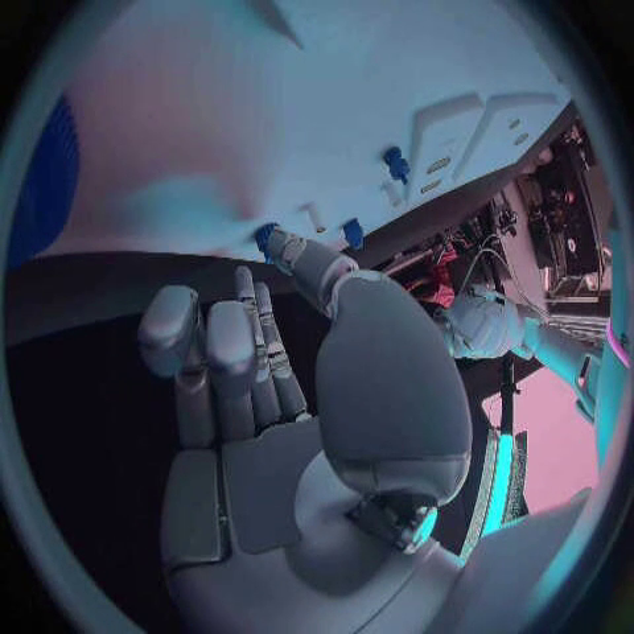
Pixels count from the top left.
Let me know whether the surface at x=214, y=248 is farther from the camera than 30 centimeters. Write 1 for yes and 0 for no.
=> 0
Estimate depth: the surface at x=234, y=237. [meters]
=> About 0.123 meters.
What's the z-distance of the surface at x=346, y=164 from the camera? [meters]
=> About 0.100 meters.
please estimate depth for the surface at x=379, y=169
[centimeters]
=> About 11.4 centimeters.
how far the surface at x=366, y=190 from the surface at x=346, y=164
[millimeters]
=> About 47 millimeters.
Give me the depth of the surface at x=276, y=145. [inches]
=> About 2.7 inches.
